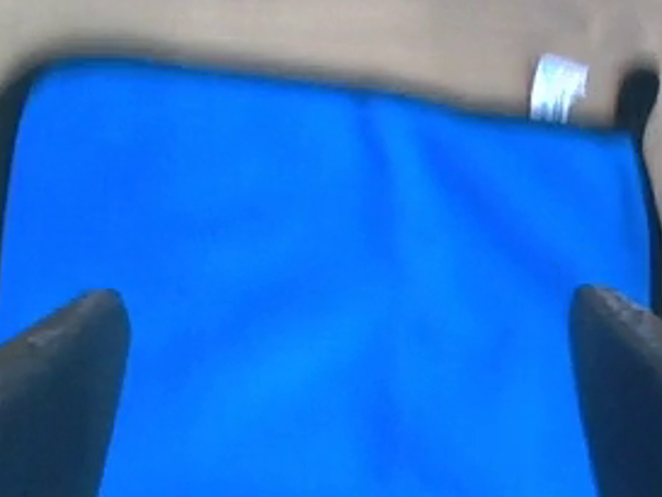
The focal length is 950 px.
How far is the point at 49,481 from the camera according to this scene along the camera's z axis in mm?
117

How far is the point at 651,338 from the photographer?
11.6 centimetres

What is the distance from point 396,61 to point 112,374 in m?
0.249

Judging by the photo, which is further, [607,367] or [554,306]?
[554,306]

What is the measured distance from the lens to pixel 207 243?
0.326 metres

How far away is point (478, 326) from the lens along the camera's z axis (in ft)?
1.211

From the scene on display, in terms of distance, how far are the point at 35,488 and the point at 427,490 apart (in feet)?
0.844

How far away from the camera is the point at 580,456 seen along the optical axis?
383 millimetres

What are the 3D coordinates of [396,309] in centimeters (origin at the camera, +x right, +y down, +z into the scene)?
(2.4, 2.1, 35.4)

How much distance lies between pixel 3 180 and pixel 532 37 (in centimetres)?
22.8

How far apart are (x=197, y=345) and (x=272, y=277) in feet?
0.118

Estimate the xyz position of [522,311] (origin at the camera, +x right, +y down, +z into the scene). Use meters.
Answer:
(0.077, 0.024, 0.379)

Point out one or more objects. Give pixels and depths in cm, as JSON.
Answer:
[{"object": "towel", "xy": [326, 241], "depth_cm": 34.5}]

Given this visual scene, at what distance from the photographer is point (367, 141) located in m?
0.357

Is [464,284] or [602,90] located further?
[602,90]

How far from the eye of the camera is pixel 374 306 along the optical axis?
350 millimetres

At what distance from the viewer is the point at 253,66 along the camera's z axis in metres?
0.342

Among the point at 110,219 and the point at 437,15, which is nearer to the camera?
the point at 110,219
